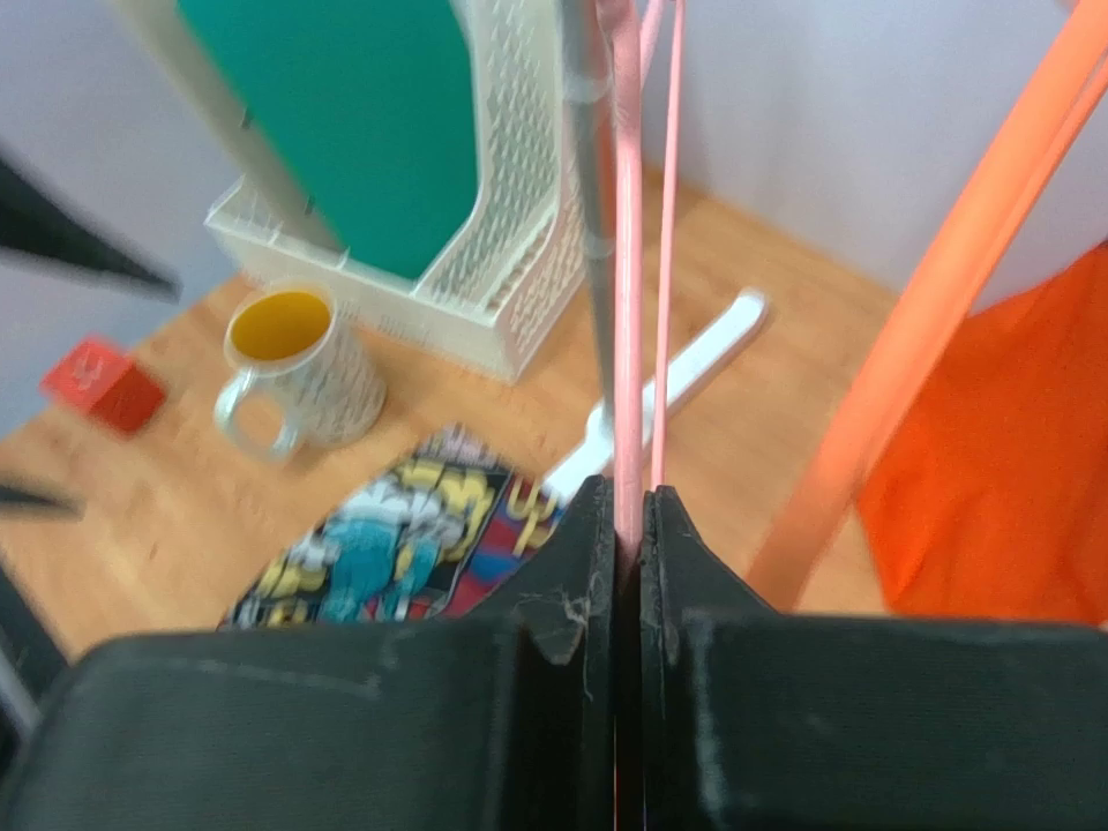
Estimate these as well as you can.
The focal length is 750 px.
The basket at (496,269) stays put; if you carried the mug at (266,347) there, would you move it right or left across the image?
Right.
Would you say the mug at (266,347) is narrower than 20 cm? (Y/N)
Y.
